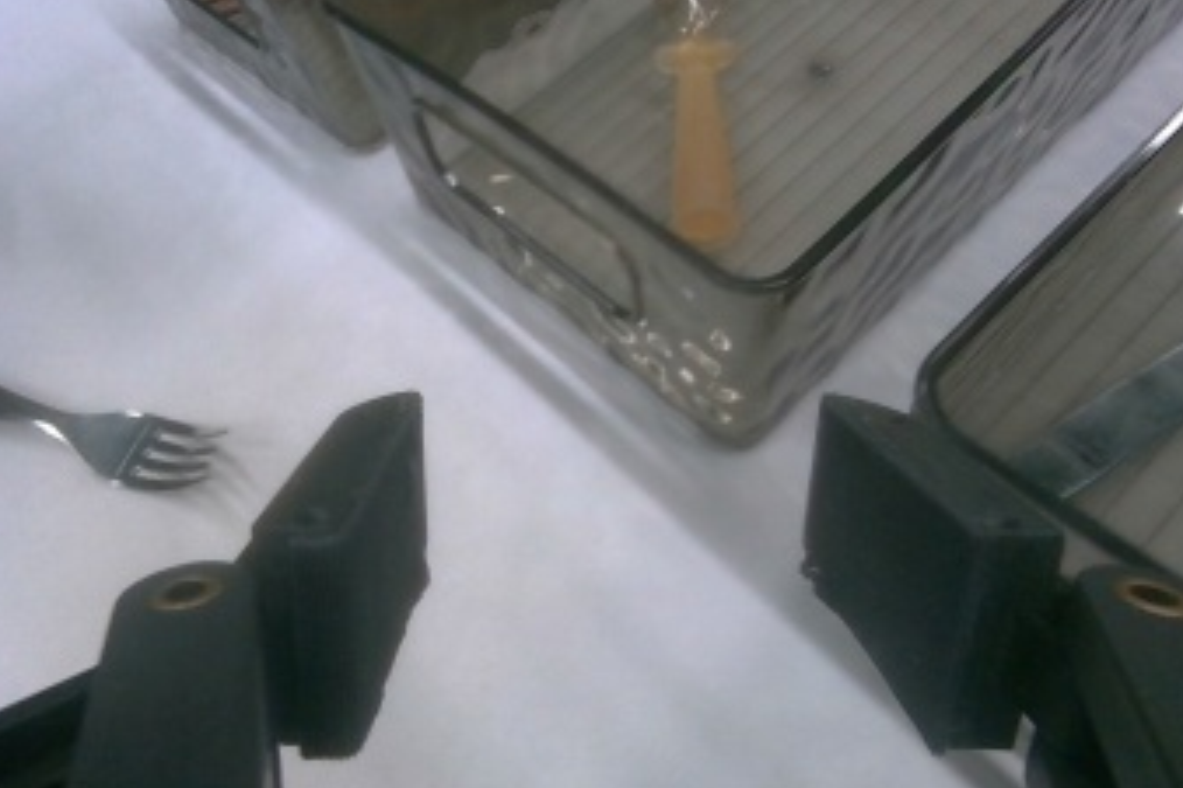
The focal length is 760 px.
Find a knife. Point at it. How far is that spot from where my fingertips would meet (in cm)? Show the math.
Where the fingertips would meet: pixel (608, 454), depth ≈ 11.2 cm
Knife: pixel (1139, 411), depth ≈ 18.9 cm
Forward = object depth − fingertip depth = 18.9 − 11.2 = 7.7 cm
Right of the fingertips ≈ 14.0 cm
Down from the fingertips ≈ -0.5 cm
Distance = √(forward² + right² + down²) = √(7.7² + 14.0² + (-0.5)²) = 16.0 cm
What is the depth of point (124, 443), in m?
0.237
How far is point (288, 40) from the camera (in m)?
0.245
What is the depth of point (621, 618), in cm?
19.0
